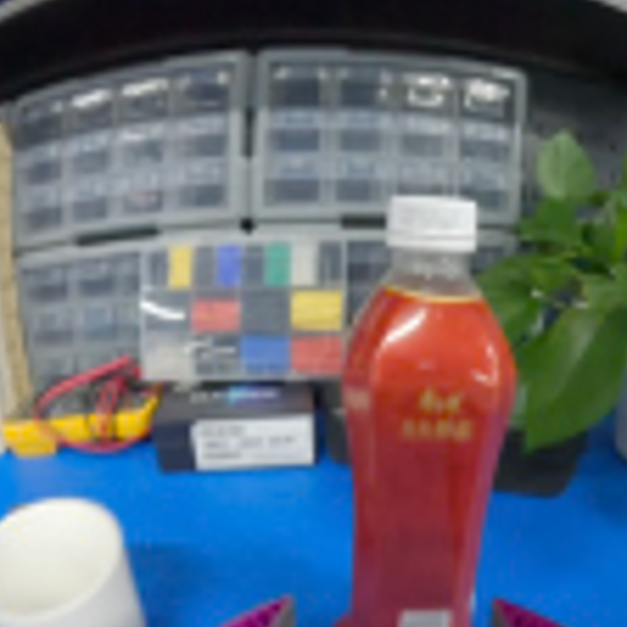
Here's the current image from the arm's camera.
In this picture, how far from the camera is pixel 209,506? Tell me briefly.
35.6 cm.
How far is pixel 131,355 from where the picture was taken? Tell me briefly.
The camera is 51.6 cm from pixel 131,355.
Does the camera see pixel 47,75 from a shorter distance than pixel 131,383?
no
